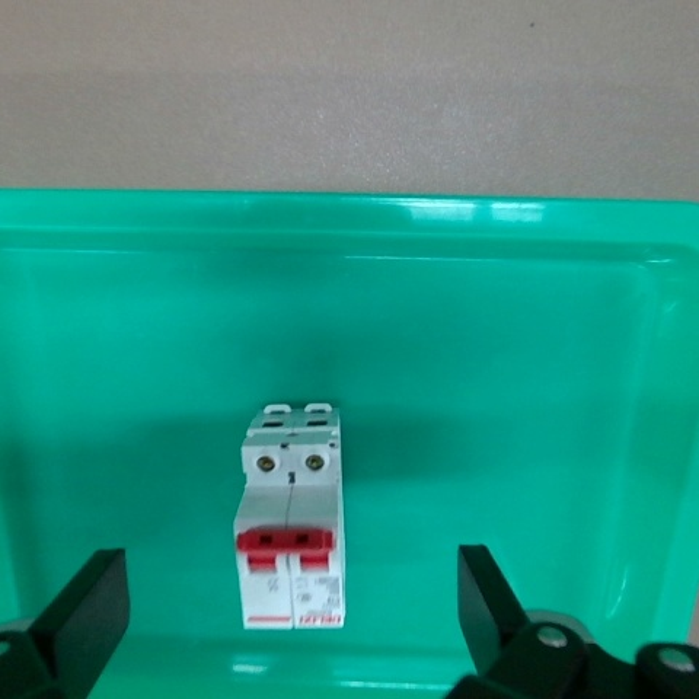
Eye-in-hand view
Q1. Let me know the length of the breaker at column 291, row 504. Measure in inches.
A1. 3.4

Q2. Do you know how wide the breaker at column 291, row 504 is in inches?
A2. 1.4

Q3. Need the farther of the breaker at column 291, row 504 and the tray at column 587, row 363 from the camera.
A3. tray

